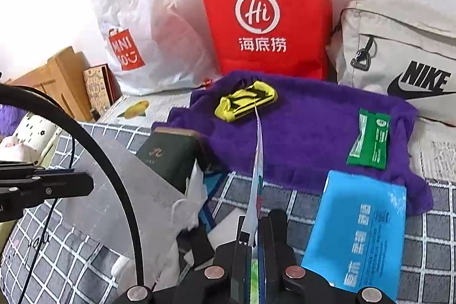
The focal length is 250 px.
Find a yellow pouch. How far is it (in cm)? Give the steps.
Position in the image: (245, 100)
Endpoints: (214, 115), (273, 88)
Size in pixels = √((273 − 214)² + (115 − 88)²) = 65 px
True size ≈ 11.1 cm
Depth = focal length × true size / size in pixels = 250 × 11.1 / 65 = 42.7 cm
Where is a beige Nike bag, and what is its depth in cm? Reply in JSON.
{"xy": [416, 66], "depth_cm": 31.8}
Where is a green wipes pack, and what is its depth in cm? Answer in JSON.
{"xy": [371, 139], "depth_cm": 33.0}
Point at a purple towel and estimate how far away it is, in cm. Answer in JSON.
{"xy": [305, 133], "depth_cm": 36.4}
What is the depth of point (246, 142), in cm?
36.5
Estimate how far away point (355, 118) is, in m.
0.374
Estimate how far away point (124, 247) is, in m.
0.183
